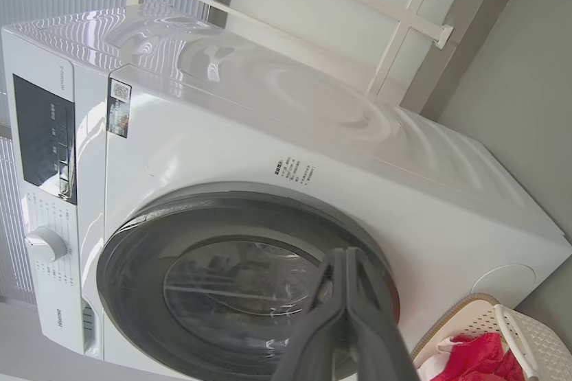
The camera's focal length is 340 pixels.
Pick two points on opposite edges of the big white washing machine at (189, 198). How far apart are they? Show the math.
True size ≈ 86.7 cm
Edge pixels: (24, 220), (494, 159)
Size in the image = √((494 - 24)² + (220 - 159)²) = 474 px
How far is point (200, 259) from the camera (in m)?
0.512
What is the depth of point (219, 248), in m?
0.496
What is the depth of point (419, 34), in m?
1.198
